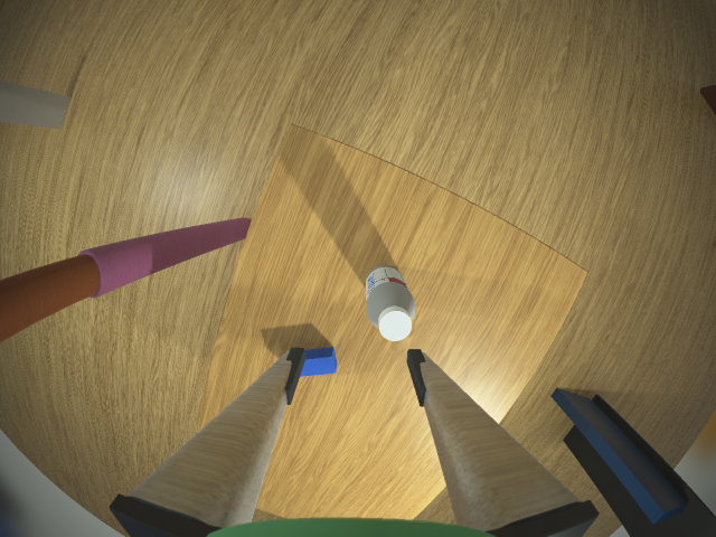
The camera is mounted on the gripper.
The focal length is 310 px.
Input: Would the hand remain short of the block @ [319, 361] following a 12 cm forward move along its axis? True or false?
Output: True
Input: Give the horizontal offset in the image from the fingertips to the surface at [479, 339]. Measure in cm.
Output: 18.6 cm right
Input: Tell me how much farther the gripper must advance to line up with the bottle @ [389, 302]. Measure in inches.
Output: 5.5 in
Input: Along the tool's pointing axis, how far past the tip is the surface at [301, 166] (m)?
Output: 0.266 m
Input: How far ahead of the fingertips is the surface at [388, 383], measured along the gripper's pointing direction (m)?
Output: 0.271 m
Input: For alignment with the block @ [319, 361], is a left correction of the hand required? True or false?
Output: True
